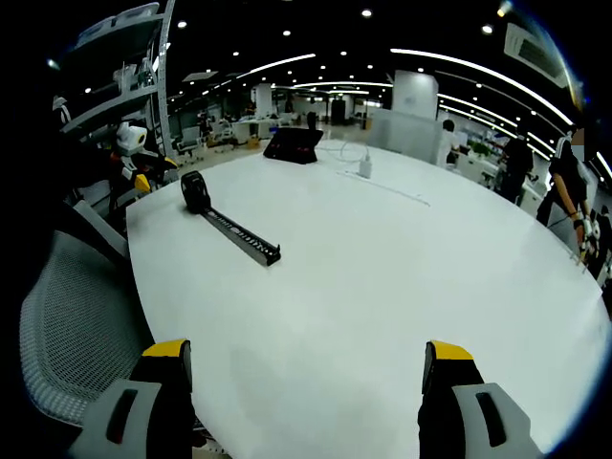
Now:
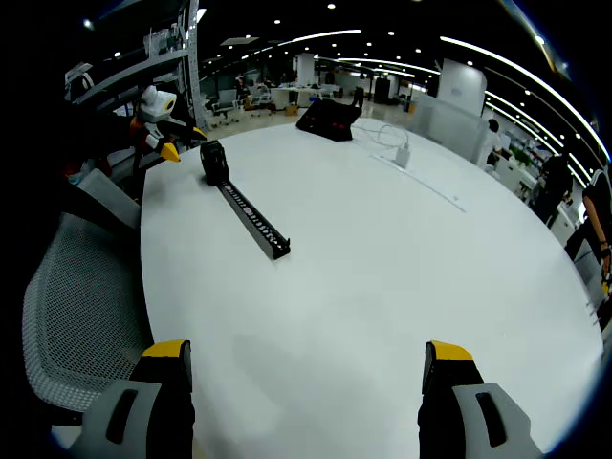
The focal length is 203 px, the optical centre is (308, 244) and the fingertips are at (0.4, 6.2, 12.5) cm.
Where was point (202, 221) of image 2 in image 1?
[191, 243]
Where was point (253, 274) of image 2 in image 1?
[248, 282]
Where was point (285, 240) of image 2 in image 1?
[275, 247]
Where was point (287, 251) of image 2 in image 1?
[278, 257]
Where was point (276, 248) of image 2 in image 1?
[268, 255]
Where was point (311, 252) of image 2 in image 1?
[299, 257]
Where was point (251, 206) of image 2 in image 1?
[237, 225]
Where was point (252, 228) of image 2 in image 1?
[242, 243]
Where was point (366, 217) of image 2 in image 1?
[342, 223]
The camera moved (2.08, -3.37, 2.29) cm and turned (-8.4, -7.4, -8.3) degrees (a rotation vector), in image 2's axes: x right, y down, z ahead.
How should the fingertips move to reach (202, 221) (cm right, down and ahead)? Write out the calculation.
Match in image 1: (191, 243)
Lens distortion: too large to triangulate
Depth by eye ~ 29.7 cm
Right of the camera ~ -17.3 cm
Down from the camera ~ -3.7 cm
Offset = (right, down, depth) - fingertips = (-17.3, -3.7, 29.7) - (0.4, 6.2, 12.5) = (-17.7, -9.9, 17.2) cm
Between the fingers? no
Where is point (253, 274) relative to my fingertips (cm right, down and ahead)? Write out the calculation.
Match in image 1: (248, 282)
Lens distortion: small
Corrected for the turn = (248, 282) rotated by (8.4, 7.4, 8.3) degrees = (274, 244)
Disparity in y = 244 - 274 = -30 px
Pixels from centre = 244 - 244 = 0 px
Depth = (focal length * move down - pixels from centre * move ahead) / disparity = (203 * (-3.37) - 0 * 2.29) / (-30) = (-684.11 - 0) / (-30) = -684.11 / (-30) = 22.8 cm
Right of the camera ~ -6.4 cm
Down from the camera ~ 3.6 cm
Offset = (right, down, depth) - fingertips = (-6.4, 3.6, 22.8) - (0.4, 6.2, 12.5) = (-6.8, -2.6, 10.3) cm
Between the fingers? no
